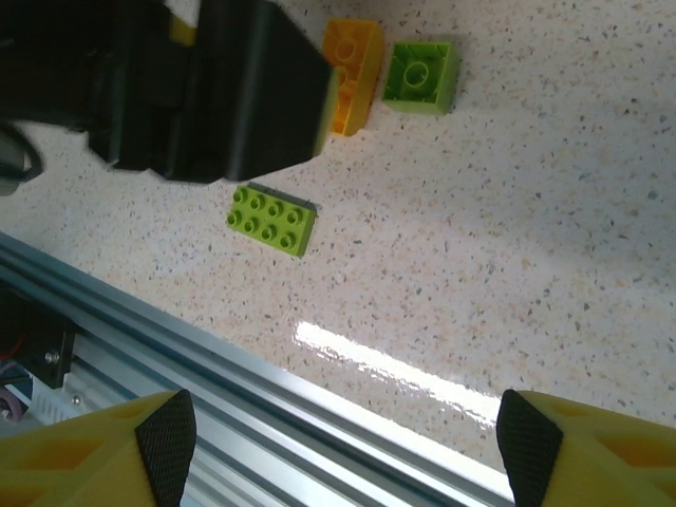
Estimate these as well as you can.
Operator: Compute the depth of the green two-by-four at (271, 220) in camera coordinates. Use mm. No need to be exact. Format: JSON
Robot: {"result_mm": 273}
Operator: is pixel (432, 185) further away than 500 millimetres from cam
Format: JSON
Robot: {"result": false}
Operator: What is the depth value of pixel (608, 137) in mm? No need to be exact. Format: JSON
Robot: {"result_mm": 191}
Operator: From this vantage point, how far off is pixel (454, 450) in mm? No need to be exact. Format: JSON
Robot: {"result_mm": 226}
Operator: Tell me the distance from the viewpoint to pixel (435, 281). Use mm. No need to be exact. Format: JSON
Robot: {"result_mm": 231}
